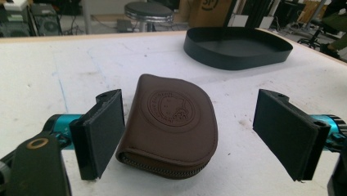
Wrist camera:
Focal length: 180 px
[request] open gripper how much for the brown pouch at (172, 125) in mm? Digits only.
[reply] 83
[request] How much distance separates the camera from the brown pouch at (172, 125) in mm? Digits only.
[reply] 160
